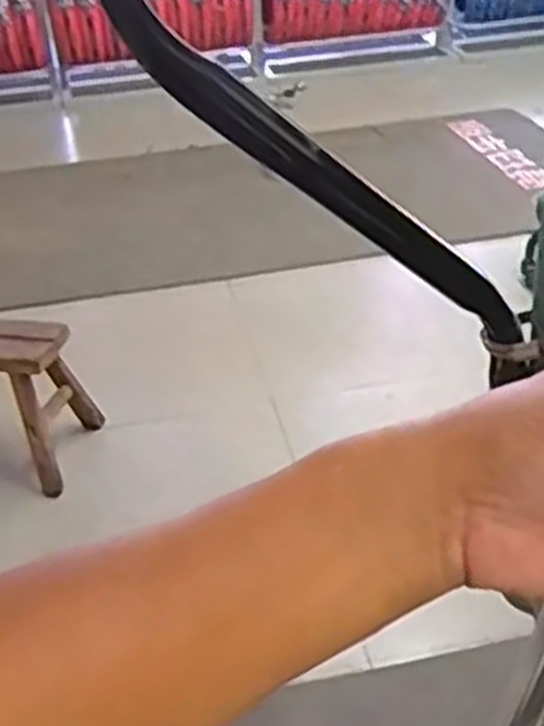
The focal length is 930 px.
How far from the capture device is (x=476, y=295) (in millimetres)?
685

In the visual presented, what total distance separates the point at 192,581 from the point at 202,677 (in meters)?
0.034

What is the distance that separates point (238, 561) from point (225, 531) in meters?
0.012

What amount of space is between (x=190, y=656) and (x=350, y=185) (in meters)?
0.389

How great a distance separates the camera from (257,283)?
92.50 inches

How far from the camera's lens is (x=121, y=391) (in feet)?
6.718

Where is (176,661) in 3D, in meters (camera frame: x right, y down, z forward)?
(-0.034, 0.106, 0.321)

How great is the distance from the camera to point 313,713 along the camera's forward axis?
1.195 meters

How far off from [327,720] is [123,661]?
93.7 centimetres

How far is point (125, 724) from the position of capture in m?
0.324

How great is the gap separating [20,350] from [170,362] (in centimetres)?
50.8

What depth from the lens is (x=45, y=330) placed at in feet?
5.598

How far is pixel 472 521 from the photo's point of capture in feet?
0.991

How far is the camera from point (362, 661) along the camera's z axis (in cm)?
130.2

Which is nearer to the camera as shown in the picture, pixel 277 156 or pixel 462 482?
pixel 462 482

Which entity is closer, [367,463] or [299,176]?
[367,463]

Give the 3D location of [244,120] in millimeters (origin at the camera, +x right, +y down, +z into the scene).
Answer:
(-17, -149, 592)

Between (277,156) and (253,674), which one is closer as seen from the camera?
(253,674)

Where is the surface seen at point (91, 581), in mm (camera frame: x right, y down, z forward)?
(-64, 78, 324)

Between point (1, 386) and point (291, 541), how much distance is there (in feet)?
5.904

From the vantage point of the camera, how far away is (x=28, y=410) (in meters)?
1.668
